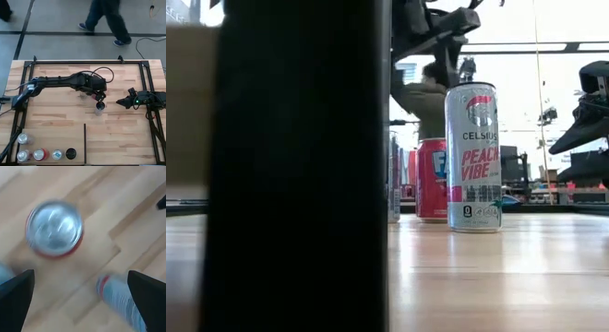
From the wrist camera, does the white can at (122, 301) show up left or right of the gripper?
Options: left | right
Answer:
right
